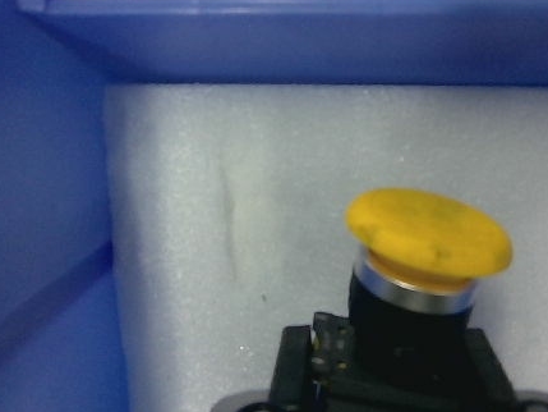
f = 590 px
[request] Would pulling the foam liner toward the yellow button at (427, 239) mean dragging it to the left in the image?
[reply] no
[request] After rotating this photo by 360 degrees, is the yellow button at (427, 239) to the left or right of the foam liner?
[reply] right
